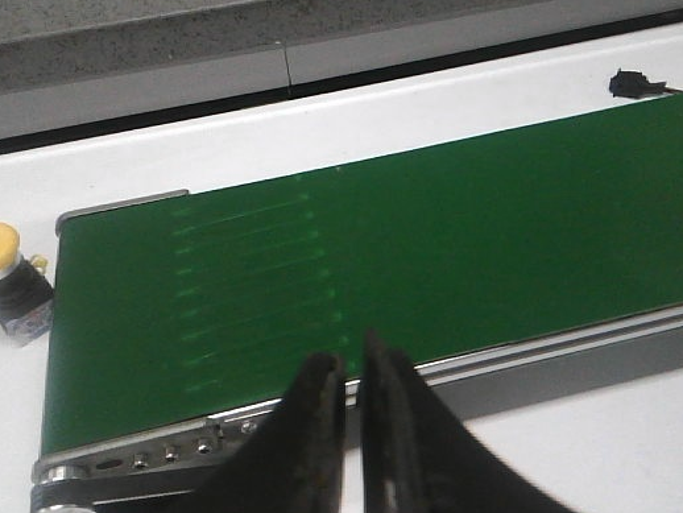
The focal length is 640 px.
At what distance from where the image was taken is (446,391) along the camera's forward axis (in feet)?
1.081

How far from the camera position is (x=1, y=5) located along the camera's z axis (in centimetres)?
50.2

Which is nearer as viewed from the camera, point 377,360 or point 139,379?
point 377,360

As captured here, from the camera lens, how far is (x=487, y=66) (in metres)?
0.573

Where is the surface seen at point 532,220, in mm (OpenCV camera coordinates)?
(107, -20, 361)

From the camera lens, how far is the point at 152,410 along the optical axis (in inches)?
11.95

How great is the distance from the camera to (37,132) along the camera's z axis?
54.4 cm

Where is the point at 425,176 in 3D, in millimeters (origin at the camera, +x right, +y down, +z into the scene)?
(51, -49, 390)

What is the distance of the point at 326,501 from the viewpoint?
0.081 metres

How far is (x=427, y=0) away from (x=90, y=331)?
0.362m

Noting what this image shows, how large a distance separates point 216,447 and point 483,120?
1.136 feet

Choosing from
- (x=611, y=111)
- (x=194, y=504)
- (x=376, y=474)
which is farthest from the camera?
(x=611, y=111)

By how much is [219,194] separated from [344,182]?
0.076 m

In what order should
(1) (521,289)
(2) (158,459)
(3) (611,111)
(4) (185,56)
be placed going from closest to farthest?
(2) (158,459)
(1) (521,289)
(3) (611,111)
(4) (185,56)

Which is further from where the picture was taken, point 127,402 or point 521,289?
point 521,289

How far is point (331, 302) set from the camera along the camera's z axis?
33.6 cm

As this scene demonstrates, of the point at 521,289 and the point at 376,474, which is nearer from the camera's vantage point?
the point at 376,474

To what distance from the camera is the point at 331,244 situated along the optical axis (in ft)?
1.187

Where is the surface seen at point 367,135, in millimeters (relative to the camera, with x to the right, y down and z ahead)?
(21, -99, 525)

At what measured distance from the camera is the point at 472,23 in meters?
0.549

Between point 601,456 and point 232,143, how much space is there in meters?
0.355

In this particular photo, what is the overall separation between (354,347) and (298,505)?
0.252 meters

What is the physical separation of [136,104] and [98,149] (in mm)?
49
